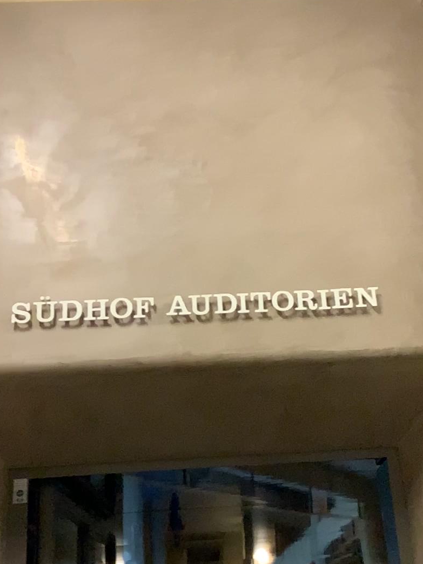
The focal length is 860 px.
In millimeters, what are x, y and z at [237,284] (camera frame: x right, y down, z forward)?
(87, 9, 2902)

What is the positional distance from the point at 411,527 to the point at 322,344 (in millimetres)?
849

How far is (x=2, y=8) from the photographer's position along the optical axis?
134 inches

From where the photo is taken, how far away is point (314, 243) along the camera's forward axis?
2969 millimetres

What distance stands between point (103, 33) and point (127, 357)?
1.32m

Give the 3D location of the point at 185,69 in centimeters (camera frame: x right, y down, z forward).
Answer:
(-10, -79, 328)

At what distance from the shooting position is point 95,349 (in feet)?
9.14

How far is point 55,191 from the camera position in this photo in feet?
10.0

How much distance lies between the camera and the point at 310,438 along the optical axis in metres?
3.16

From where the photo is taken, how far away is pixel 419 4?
338 cm

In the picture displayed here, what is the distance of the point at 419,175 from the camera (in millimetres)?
3090

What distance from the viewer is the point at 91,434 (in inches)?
121

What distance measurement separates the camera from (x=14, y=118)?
3.18 meters

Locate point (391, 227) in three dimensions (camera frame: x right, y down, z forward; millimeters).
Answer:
(625, -188, 2997)

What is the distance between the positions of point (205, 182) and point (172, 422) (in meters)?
0.85
